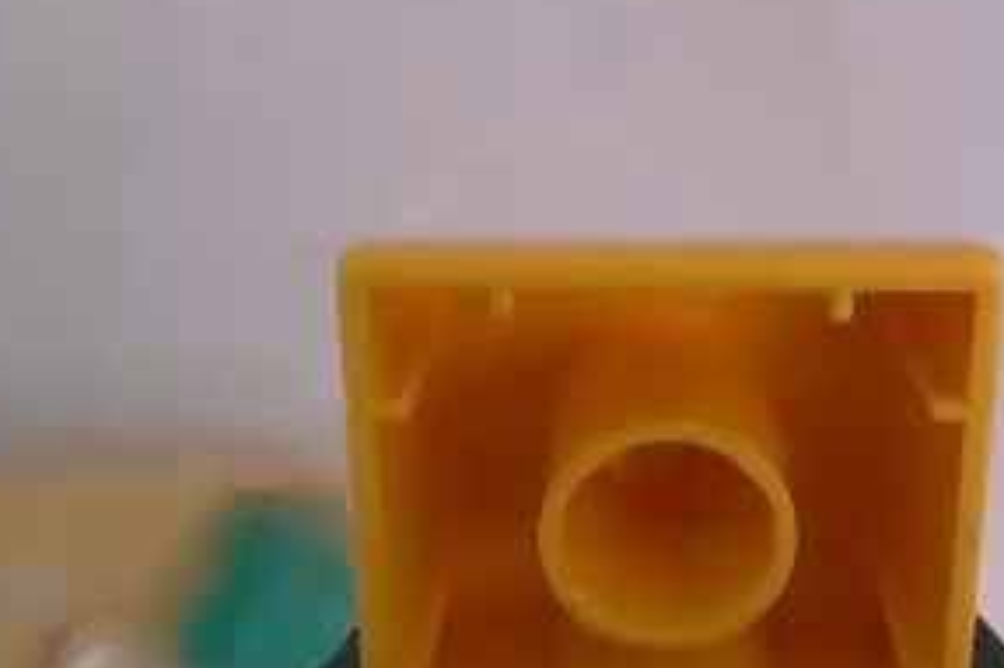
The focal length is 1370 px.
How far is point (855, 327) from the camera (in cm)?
7.1
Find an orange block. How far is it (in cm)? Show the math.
Pixel: (669, 480)
Edges: (365, 629), (970, 629)
Size in the image = 970 − 365 = 605 px
Real size ≈ 3.0 cm
Distance = focal length × real size / size in the image = 1370 × 3.0 / 605 = 6.8 cm
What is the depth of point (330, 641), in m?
0.23
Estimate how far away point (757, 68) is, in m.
0.29
